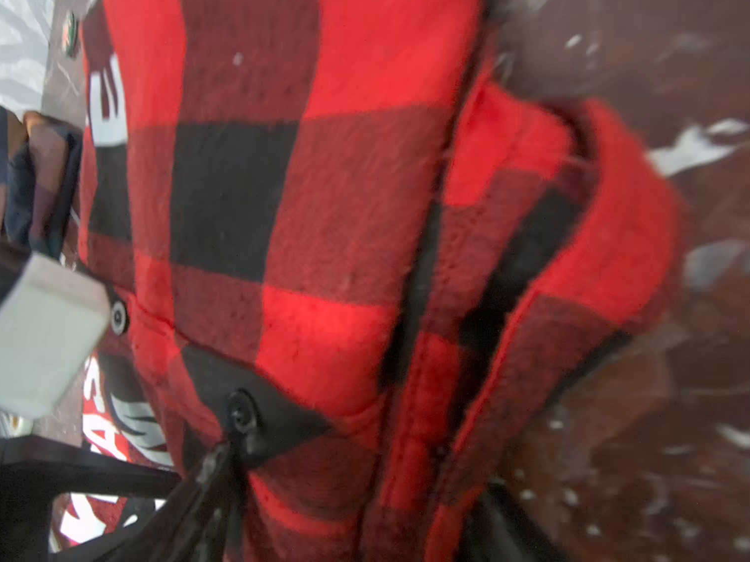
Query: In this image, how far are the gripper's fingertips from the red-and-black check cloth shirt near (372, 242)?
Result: Approximately 62 mm.
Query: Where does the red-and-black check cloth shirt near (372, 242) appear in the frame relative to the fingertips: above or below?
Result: Above.
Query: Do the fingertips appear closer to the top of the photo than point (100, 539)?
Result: Yes.
